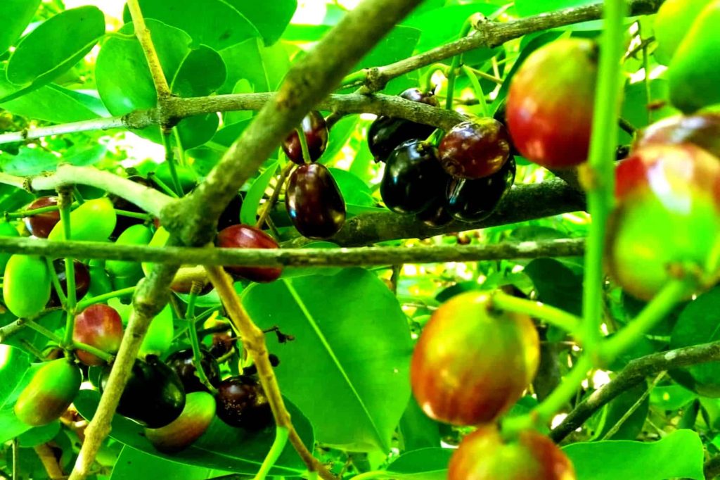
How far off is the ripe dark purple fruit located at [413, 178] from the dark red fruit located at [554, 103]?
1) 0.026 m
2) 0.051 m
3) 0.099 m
3
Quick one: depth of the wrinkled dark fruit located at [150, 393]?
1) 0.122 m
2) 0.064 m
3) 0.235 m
3
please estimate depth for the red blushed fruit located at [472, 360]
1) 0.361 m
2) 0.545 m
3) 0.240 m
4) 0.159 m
4
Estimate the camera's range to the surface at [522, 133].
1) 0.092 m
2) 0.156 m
2
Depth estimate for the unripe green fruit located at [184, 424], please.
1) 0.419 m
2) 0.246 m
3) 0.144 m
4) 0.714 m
2
